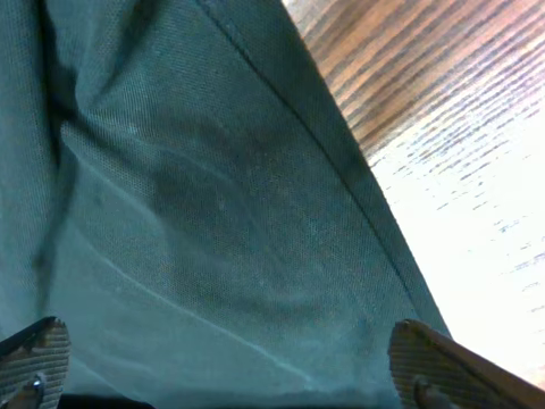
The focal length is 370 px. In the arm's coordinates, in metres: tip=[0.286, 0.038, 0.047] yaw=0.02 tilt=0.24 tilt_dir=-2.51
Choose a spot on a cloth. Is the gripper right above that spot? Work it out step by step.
Cloth: pixel (209, 192)
Going straight down, the gripper lands at: (258, 216)
Error right in the picture ≈ -0.019 m
Error up in the picture ≈ 0.009 m
Picture right, in the arm's axes = (cos(yaw), sin(yaw)) = (cos(0.02), sin(0.02)) = (1.000, 0.020)
Picture up, in the arm's axes = (-sin(yaw), cos(yaw)) = (-0.020, 1.000)
Move = error right × picture right + error up × picture up = -0.019 × (1.000, 0.020) + 0.009 × (-0.020, 1.000) = (-0.019, 0.009) m
Goal = tip + move = (0.286, 0.038) + (-0.019, 0.009) = (0.267, 0.047) m
Distance to move = √((-0.019)² + 0.009²) = 0.021 m
Lined up (within 0.02 m)? 0.021 ≥ 0.02, so no
